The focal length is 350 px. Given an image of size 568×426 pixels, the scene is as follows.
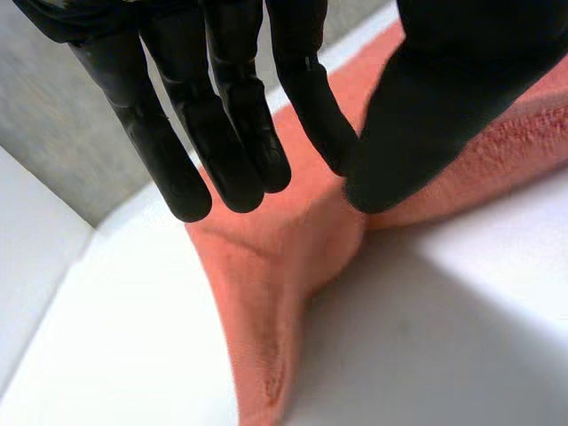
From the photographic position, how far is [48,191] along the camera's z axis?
0.610 metres

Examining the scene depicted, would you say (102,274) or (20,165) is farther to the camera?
(20,165)

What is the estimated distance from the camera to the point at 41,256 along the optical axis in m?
0.534

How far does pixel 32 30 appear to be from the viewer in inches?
21.21

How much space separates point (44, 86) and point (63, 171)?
14.5 centimetres

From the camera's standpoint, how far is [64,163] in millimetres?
620

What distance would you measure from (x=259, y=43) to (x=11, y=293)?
55.5 cm

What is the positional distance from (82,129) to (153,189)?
162 millimetres

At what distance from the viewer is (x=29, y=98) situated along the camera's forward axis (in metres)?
0.569

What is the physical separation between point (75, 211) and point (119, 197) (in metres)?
0.082

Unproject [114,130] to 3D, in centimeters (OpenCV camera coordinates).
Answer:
(-30.7, -15.4, 62.2)

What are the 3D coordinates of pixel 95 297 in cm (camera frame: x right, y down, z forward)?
(-23.2, 10.0, 42.4)

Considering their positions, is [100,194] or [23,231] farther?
[100,194]

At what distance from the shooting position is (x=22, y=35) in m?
0.536

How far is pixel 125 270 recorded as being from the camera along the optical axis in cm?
43.9

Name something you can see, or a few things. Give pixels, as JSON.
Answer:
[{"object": "towel", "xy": [266, 267]}]

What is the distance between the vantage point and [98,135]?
61.8 cm
